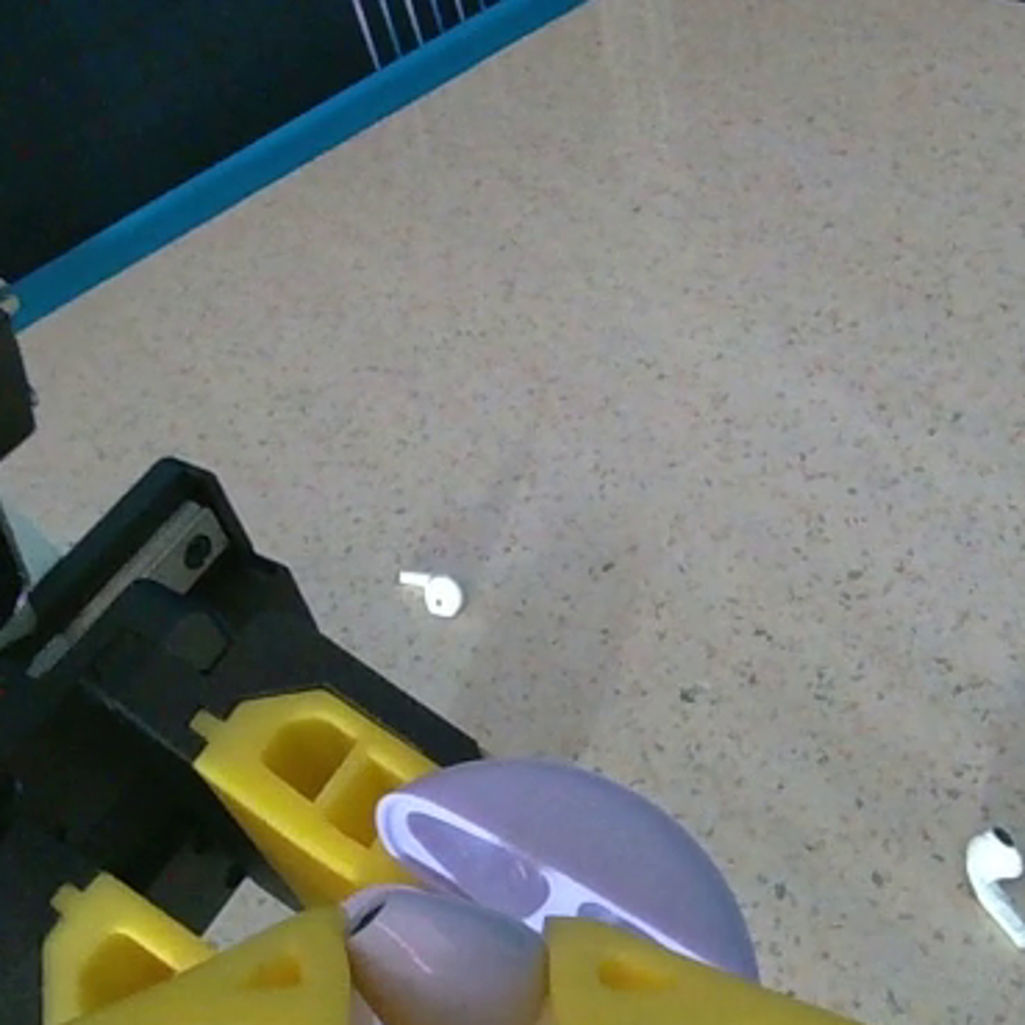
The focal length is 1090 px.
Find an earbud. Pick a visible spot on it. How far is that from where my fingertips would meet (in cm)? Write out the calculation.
Where the fingertips would meet: at (453, 976), depth ≈ 9.3 cm
Earbud: at (993, 859), depth ≈ 28.7 cm
Forward = object depth − fingertip depth = 28.7 − 9.3 = 19.4 cm
Right of the fingertips ≈ 14.6 cm
Down from the fingertips ≈ 4.2 cm
Distance = √(forward² + right² + down²) = √(19.4² + 14.6² + 4.2²) = 24.6 cm
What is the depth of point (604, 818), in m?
0.119
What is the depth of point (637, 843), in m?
0.117
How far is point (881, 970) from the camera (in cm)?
28.7
